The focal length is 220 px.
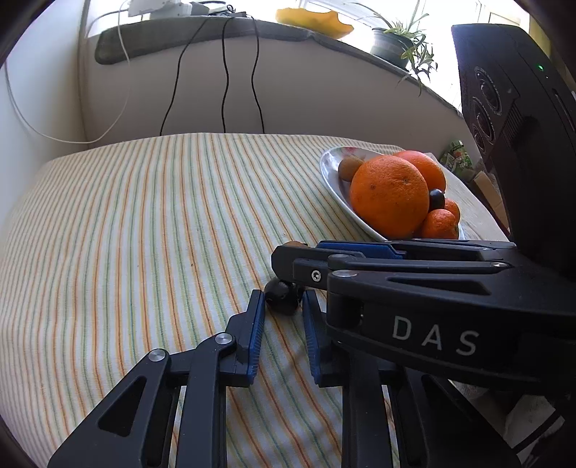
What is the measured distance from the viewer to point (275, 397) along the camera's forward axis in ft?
0.303

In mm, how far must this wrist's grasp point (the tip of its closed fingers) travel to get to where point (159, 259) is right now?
87

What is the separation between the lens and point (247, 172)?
21.9 cm

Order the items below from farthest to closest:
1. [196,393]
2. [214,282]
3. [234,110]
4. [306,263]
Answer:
[234,110]
[214,282]
[306,263]
[196,393]

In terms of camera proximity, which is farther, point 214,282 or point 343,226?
point 343,226

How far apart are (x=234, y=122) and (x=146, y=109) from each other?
0.189 meters

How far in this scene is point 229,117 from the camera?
394mm

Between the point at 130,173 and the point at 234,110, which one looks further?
the point at 234,110

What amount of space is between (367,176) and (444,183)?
0.117 m

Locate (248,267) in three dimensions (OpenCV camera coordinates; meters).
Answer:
(-0.024, 0.019, 0.146)

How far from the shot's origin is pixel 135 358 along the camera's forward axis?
3.42 inches

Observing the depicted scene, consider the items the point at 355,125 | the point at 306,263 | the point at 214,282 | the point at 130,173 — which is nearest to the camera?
the point at 306,263

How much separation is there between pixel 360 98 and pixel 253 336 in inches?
22.93

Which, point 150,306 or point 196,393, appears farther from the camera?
point 150,306

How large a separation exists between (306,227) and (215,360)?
0.135 metres

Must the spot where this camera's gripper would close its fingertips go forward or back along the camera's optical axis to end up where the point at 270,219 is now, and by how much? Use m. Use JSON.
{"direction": "forward", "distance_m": 0.050}

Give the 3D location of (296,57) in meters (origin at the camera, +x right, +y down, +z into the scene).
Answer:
(0.024, -0.370, 0.336)

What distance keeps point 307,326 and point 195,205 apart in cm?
13.4

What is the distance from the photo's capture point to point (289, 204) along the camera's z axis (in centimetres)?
19.8

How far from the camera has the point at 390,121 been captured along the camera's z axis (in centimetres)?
53.6

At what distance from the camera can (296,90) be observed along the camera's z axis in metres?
0.400

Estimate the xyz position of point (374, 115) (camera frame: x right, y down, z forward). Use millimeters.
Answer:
(252, -344, 506)

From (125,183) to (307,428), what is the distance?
0.794ft

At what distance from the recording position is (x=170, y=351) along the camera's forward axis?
3.80 inches

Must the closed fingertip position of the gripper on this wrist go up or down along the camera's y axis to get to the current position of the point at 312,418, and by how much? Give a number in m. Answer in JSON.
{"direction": "down", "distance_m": 0.058}

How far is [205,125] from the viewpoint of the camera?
383 mm

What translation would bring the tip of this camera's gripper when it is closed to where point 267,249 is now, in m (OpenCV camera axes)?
(-0.012, -0.028, 0.029)
